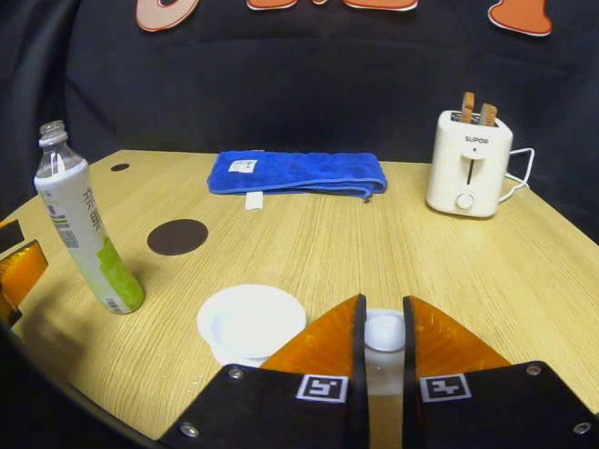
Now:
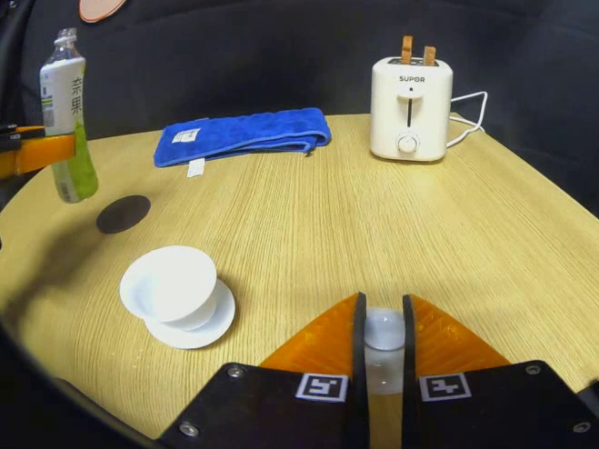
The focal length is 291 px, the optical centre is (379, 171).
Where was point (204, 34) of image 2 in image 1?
[269, 66]
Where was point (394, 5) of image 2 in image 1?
[454, 57]
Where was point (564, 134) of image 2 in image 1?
out of view
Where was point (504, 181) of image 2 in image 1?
[549, 237]
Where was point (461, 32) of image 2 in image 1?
[515, 88]
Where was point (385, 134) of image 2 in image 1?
[445, 189]
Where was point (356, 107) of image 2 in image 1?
[409, 156]
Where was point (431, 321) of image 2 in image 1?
on the gripper
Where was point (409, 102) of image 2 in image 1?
[471, 162]
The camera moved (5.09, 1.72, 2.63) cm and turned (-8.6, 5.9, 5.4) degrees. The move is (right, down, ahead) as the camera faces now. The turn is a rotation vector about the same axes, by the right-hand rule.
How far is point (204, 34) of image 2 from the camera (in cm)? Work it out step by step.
Same point in image 1: (269, 66)
Lens distortion: too large to triangulate
Depth by eye: about 50.5 cm
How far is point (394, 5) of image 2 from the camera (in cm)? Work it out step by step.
Same point in image 1: (454, 57)
Lens distortion: too large to triangulate
Depth by eye: about 55.2 cm
